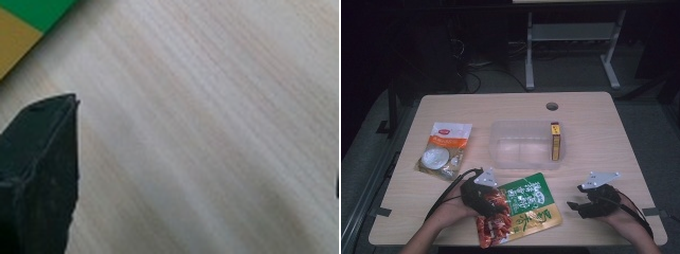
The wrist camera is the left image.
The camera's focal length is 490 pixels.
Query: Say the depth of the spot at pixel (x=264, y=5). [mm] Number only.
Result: 145
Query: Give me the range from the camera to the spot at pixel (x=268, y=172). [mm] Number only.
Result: 128
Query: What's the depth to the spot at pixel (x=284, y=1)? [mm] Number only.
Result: 146
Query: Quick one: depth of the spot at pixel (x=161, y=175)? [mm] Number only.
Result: 127
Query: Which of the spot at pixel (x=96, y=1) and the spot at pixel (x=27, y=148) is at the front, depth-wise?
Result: spot at pixel (x=27, y=148)
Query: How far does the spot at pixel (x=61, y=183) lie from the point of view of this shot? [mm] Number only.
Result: 84
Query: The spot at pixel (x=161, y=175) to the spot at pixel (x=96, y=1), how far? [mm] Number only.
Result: 57
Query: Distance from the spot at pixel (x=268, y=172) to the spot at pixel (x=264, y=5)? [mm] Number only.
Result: 52
